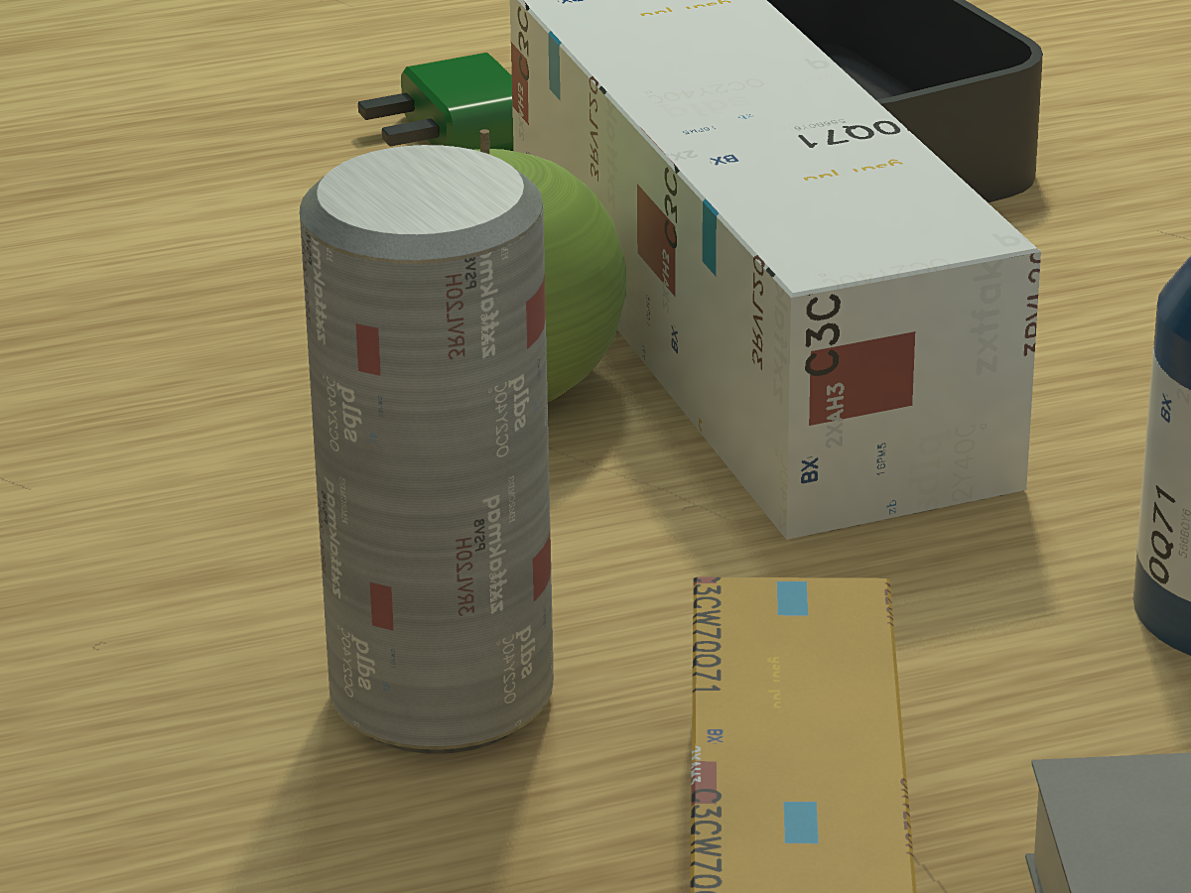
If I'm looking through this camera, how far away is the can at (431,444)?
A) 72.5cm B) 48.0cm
A

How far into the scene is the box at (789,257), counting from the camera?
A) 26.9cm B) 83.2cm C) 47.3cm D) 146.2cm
B

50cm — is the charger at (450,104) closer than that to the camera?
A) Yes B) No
B

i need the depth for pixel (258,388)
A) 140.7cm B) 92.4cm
B

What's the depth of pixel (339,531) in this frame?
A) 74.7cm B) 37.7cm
A

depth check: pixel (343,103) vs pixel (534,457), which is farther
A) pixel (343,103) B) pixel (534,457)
A

